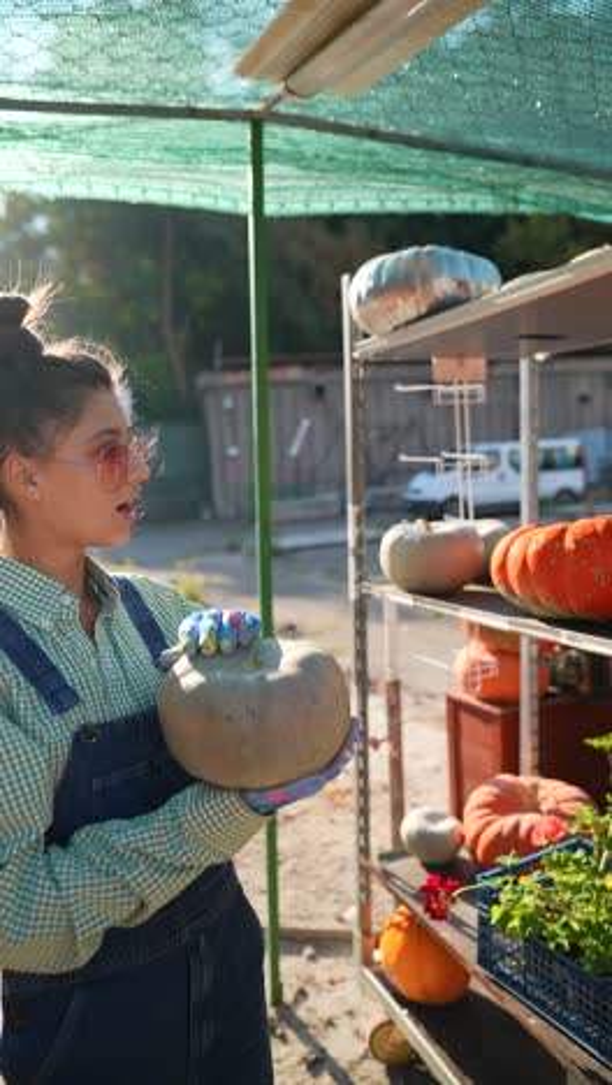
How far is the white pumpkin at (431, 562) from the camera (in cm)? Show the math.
Edges: (379, 558), (484, 558)
Actual size ≈ 33.9 cm
Size in pixels = 484 - 379 = 105 px
Focal length ≈ 930 px
Distance = focal length × actual size / size in pixels = 930 × 33.9 / 105 = 300.3 cm
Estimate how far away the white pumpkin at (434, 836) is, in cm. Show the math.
Edges: (400, 836), (462, 836)
Actual size ≈ 20.4 cm
Size in pixels = 462 - 400 = 62 px
Distance = focal length × actual size / size in pixels = 930 × 20.4 / 62 = 306.0 cm
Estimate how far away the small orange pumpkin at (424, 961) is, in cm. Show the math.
Edges: (383, 924), (458, 999)
Actual size ≈ 34.3 cm
Size in pixels = √((458 - 383)² + (999 - 924)²) = 106 px
Distance = focal length × actual size / size in pixels = 930 × 34.3 / 106 = 300.9 cm
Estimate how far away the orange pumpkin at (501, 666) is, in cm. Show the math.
Edges: (452, 669), (549, 669)
Actual size ≈ 39.3 cm
Size in pixels = 549 - 452 = 97 px
Distance = focal length × actual size / size in pixels = 930 × 39.3 / 97 = 376.8 cm
